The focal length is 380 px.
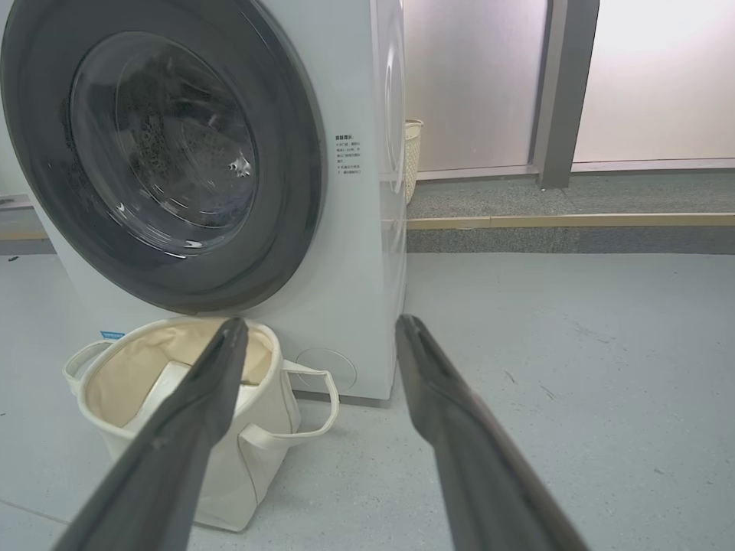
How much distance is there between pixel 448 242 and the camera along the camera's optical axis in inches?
47.59

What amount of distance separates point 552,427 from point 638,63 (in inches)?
45.51

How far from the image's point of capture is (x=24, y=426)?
2.255 ft

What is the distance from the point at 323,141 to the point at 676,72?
4.287 feet

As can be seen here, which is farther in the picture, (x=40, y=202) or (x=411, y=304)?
(x=411, y=304)

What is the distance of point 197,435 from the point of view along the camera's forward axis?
7.1 centimetres

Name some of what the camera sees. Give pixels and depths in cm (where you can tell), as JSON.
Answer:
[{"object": "pale woven bin", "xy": [414, 154]}, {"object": "basket", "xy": [261, 452]}, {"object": "grey post", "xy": [556, 92], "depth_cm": 115.3}]

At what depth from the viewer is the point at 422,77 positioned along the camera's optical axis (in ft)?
4.132

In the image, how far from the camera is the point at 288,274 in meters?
0.521

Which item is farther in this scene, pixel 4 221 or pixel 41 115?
pixel 4 221

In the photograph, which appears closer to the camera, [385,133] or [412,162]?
[385,133]

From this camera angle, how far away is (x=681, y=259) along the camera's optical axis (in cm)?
109.4

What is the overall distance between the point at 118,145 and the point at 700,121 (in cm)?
162.5

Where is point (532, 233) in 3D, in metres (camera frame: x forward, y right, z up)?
(1.161, 0.475, 0.121)

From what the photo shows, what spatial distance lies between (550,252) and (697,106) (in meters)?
0.667

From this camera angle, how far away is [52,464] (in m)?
0.609

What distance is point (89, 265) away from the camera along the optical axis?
62.5cm

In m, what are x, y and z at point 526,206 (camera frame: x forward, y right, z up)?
(1.194, 0.472, 0.208)
